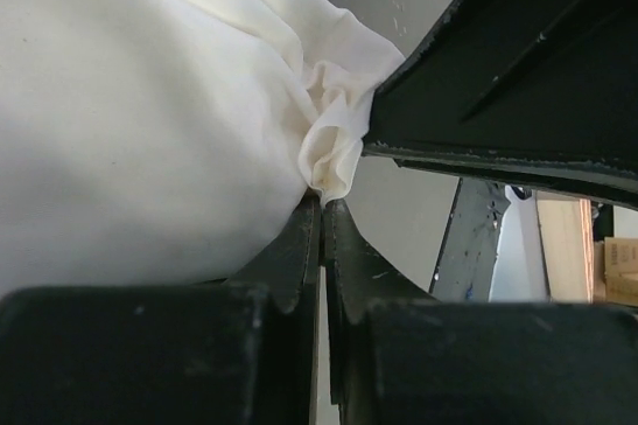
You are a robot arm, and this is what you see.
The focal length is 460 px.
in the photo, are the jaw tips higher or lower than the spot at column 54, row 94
lower

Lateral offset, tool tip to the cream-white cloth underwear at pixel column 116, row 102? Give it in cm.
4.2 cm to the left

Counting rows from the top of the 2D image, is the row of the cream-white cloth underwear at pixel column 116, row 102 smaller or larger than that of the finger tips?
smaller

